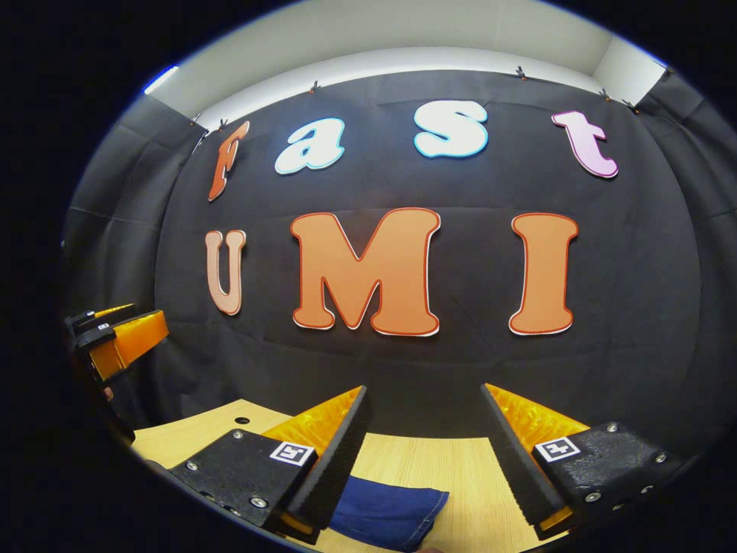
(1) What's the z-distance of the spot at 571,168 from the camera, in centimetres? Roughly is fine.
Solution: approx. 39 centimetres
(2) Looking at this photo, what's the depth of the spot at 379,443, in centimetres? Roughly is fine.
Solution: approx. 58 centimetres
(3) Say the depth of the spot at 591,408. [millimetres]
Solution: approx. 368 millimetres
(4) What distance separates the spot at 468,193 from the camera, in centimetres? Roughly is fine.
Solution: approx. 48 centimetres
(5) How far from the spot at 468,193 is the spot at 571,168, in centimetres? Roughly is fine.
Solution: approx. 29 centimetres
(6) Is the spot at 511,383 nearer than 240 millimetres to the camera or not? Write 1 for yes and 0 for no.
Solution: 0
